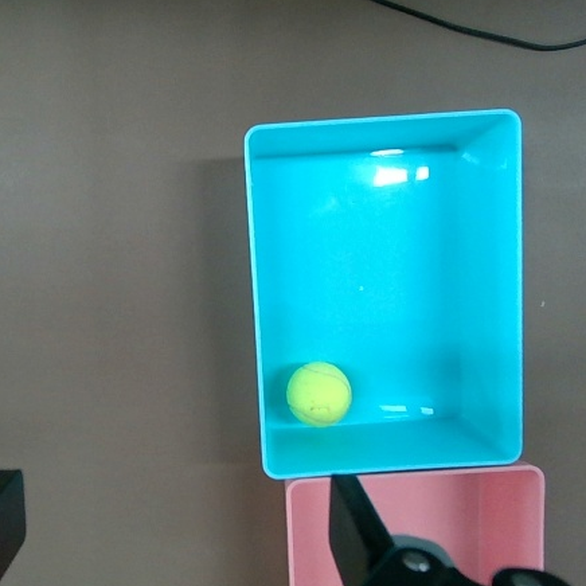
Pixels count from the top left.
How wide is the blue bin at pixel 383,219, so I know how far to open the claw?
253 mm
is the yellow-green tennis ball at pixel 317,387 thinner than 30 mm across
no
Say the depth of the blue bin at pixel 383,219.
556 mm
